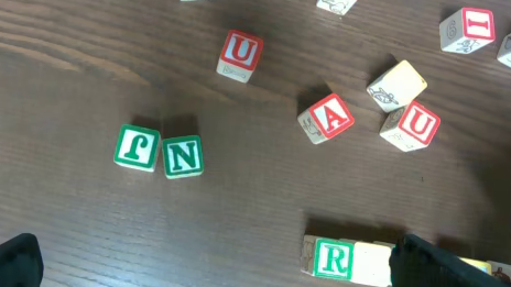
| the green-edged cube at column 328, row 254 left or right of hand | right |
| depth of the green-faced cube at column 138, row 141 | 27.3 centimetres |
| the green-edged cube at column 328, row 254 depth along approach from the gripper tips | 12.9 centimetres |
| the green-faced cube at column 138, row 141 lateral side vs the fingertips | left |
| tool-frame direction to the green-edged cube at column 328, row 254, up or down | down |
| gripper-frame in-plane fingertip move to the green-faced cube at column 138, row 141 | left: 5.6 centimetres and down: 5.6 centimetres |
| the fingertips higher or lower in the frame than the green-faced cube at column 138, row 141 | lower |
